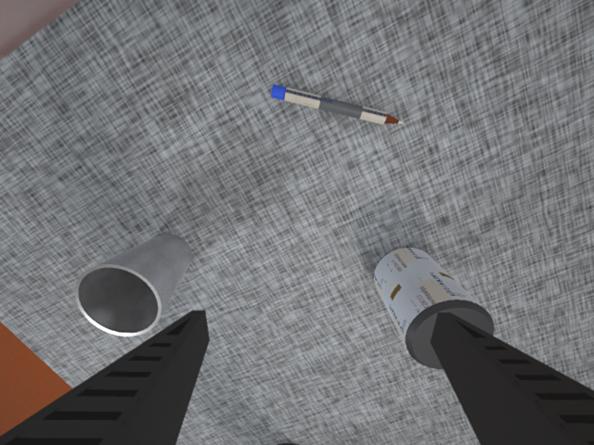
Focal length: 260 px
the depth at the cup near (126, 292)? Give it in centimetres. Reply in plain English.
The depth is 26.8 centimetres.

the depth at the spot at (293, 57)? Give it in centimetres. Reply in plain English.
The depth is 24.4 centimetres.

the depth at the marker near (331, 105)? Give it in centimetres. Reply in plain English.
The depth is 24.6 centimetres.

